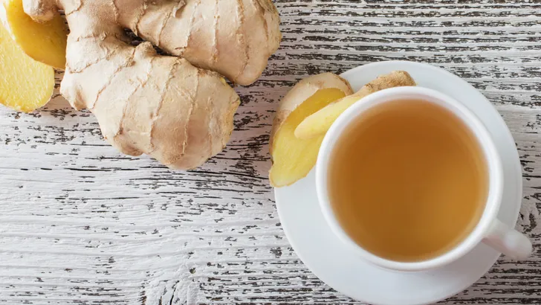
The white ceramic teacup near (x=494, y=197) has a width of 8.5 cm.
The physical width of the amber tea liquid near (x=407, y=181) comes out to 7.9 cm.
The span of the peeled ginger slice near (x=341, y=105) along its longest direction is 6.7 cm.
